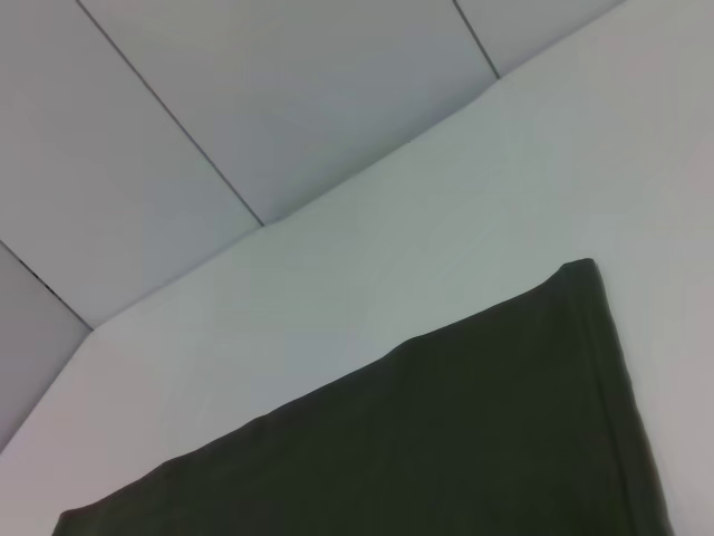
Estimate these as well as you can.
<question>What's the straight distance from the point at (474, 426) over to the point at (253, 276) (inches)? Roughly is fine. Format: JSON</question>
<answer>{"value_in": 20}</answer>
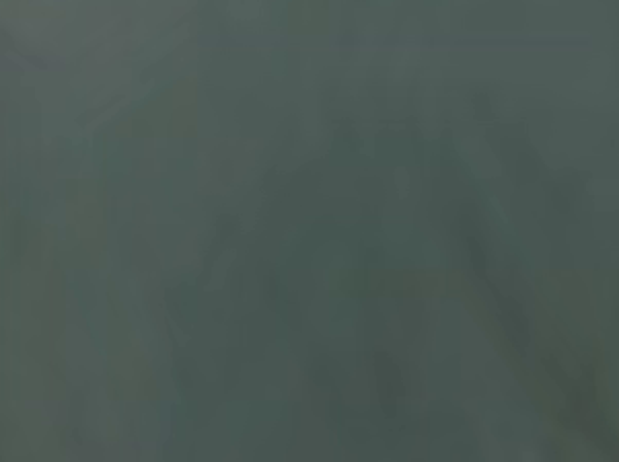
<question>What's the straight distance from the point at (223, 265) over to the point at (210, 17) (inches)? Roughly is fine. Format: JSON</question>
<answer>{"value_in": 3}</answer>
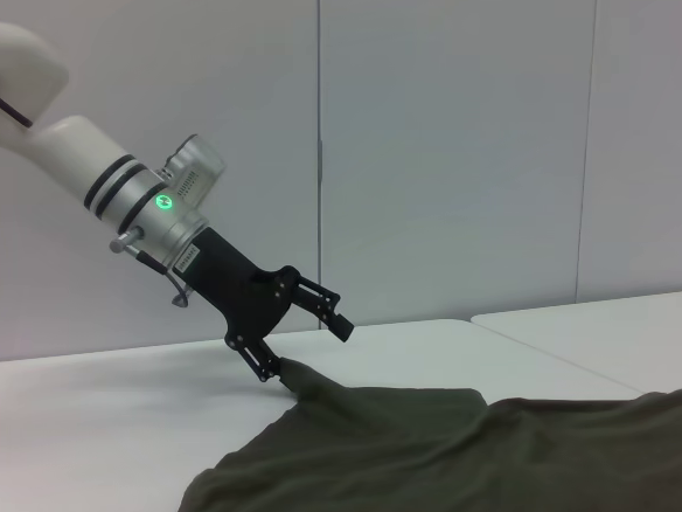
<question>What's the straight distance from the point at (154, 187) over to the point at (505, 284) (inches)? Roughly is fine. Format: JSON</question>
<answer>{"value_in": 22}</answer>
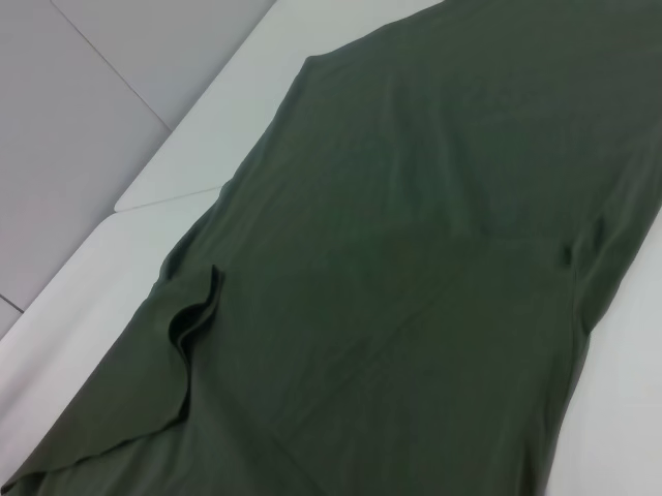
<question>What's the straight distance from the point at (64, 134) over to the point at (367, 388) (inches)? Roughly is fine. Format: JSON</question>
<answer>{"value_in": 31}</answer>
